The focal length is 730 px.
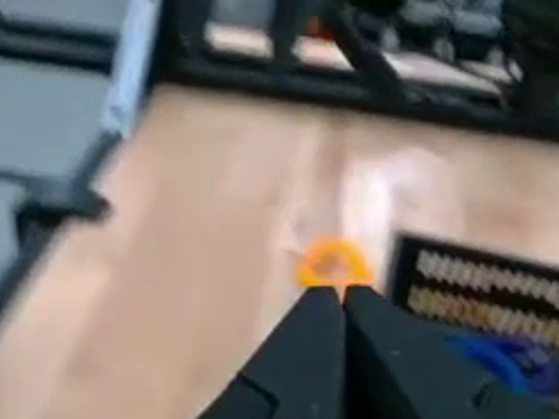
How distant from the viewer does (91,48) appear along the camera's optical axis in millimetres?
707

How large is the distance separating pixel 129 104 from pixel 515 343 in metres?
0.366

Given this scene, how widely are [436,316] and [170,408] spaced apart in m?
0.174

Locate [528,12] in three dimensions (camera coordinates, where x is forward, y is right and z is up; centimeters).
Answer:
(64.1, 21.9, 17.4)

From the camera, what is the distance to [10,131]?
225.5cm

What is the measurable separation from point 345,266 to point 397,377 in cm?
41.1

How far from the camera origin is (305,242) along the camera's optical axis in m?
0.505

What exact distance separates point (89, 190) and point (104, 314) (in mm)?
126

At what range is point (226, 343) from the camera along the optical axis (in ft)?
1.352

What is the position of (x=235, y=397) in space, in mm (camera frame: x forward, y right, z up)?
(71, -4, -18)

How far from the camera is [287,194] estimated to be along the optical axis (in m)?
0.558

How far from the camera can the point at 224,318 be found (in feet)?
1.412

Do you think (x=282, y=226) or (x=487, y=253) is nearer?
(x=487, y=253)

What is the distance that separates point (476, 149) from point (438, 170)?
6.5cm

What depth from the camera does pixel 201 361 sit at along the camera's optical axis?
399 millimetres

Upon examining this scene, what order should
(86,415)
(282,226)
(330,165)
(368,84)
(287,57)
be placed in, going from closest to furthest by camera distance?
(287,57)
(86,415)
(282,226)
(330,165)
(368,84)

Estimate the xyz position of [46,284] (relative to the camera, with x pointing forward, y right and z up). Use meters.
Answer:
(0.436, -0.140, -0.045)

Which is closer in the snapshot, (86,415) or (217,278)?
(86,415)

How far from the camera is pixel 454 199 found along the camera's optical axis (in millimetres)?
582

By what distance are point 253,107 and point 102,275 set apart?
284 millimetres

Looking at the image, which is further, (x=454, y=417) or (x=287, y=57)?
(x=287, y=57)

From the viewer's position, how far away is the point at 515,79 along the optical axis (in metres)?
0.692

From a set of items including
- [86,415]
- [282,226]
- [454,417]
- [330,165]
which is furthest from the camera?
[330,165]
